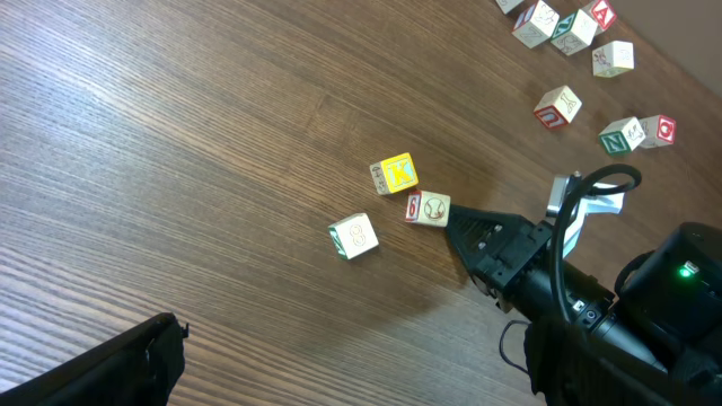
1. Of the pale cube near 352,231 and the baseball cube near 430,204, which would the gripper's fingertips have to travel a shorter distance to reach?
The pale cube.
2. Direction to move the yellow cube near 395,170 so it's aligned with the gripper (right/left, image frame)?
Left.
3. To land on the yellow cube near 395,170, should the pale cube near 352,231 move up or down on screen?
Up.
